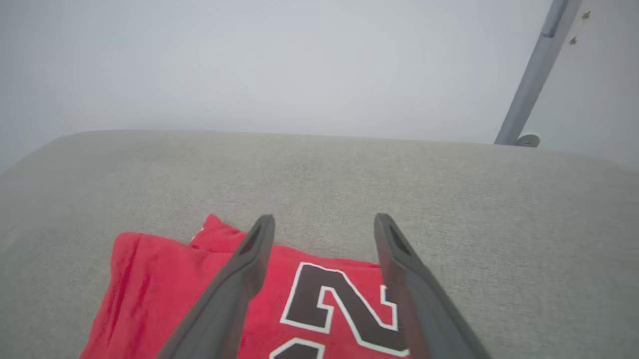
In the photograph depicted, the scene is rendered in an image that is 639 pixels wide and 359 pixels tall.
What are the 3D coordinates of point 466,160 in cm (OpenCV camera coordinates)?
(18.9, -2.2, 31.6)

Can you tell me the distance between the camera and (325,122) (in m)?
0.575

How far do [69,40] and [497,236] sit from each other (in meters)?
0.932

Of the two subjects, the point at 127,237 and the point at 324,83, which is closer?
the point at 127,237

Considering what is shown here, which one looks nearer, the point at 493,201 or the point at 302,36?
the point at 493,201

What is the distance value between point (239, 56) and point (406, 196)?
0.451 metres

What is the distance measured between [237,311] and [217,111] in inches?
24.84

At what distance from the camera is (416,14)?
15.90 inches

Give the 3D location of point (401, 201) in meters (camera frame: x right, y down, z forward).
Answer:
(0.090, 0.026, 0.268)

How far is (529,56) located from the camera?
408 mm

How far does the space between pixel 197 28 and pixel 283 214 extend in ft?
1.500

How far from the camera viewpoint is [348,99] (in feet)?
1.731

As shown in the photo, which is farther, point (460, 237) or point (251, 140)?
point (251, 140)

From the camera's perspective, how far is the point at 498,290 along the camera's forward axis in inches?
7.46

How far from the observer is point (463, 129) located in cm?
51.6

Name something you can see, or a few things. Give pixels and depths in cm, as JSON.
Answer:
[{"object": "metal post", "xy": [534, 85], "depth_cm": 43.8}]

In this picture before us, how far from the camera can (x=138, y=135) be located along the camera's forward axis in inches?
19.28

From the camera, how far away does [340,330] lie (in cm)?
14.5
